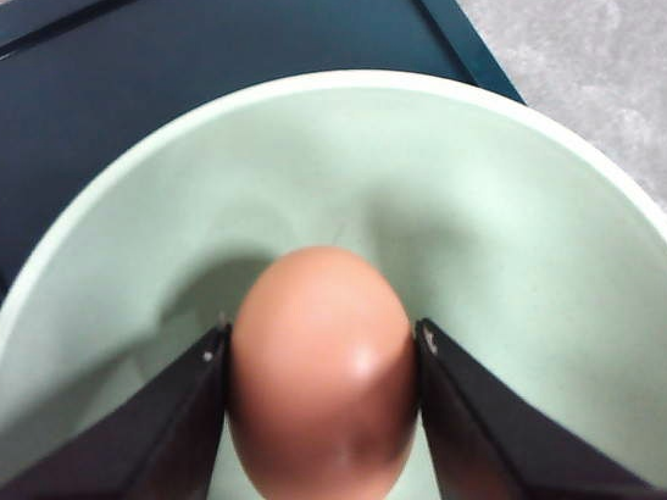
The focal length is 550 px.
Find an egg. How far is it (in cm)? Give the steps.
Position in the image: (321, 377)
Endpoints: (229, 373), (415, 373)
Span in pixels = 415 - 229 = 186 px
Actual span ≈ 3.7 cm
Distance from the camera = focal length · actual span / span in pixels = 550 · 3.7 / 186 = 10.9 cm
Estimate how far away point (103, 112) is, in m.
0.161
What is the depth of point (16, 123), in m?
0.158
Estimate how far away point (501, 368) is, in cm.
13.9
